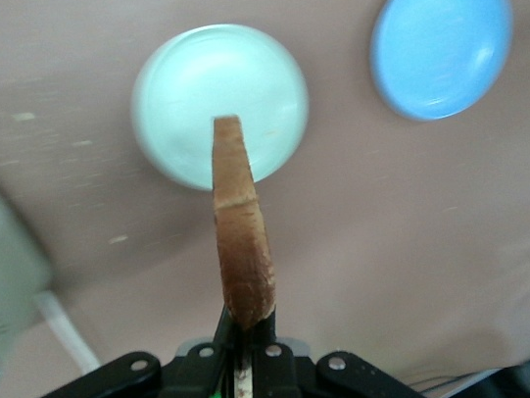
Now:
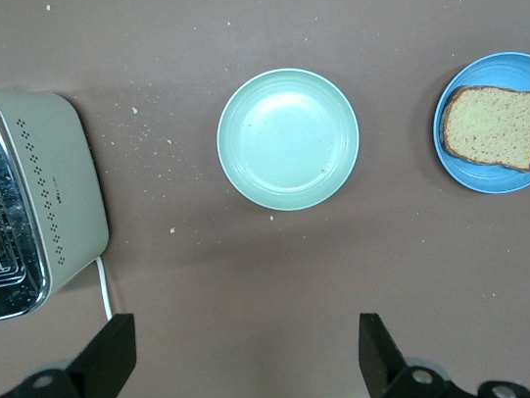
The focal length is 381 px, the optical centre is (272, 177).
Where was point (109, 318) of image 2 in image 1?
[79, 344]
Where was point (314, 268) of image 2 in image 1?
[283, 231]
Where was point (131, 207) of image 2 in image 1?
[64, 227]
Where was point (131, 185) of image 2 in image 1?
[55, 203]
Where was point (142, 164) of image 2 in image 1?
[60, 176]
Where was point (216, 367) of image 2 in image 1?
hidden
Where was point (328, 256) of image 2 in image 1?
[294, 216]
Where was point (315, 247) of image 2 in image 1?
[280, 211]
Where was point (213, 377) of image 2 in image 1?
hidden
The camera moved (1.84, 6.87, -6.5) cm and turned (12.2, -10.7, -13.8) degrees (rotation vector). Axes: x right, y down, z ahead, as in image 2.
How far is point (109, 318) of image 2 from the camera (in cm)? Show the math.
Match in image 1: (79, 344)
Lens distortion: small
Corrected for the turn = (79, 344) rotated by (-12.2, 10.7, 13.8) degrees = (102, 385)
Parallax in y = 385 - 318 = 67 px
Pixels from centre = 385 - 177 = 208 px
Depth = (focal length * move down - pixels from centre * move ahead) / parallax = (381 * 6.87 - 208 * (-6.5)) / 67 = (2617.47 - (-1352)) / 67 = 3969.47 / 67 = 59.2 cm
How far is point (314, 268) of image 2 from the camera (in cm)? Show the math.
Match in image 1: (283, 231)
Lens distortion: small
Corrected for the turn = (283, 231) rotated by (-12.2, 10.7, 13.8) degrees = (333, 329)
Parallax in y = 329 - 268 = 61 px
Pixels from centre = 329 - 177 = 152 px
Depth = (focal length * move down - pixels from centre * move ahead) / parallax = (381 * 6.87 - 152 * (-6.5)) / 61 = (2617.47 - (-988)) / 61 = 3605.47 / 61 = 59.1 cm
